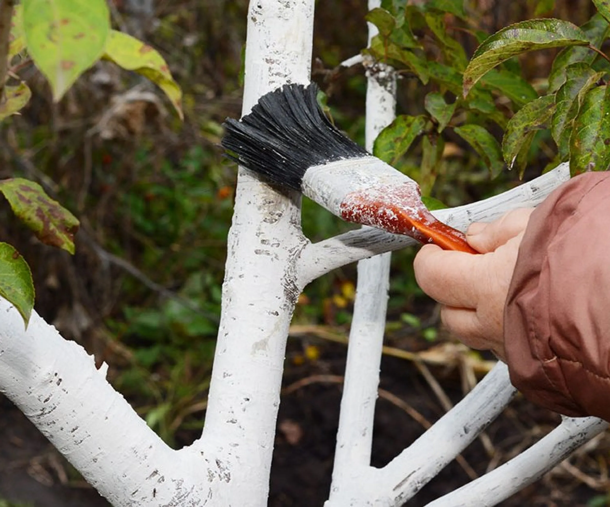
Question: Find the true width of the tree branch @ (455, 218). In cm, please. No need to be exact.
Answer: 2 centimeters.

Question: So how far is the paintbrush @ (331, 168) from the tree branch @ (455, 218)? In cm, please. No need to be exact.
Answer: 8 centimeters.

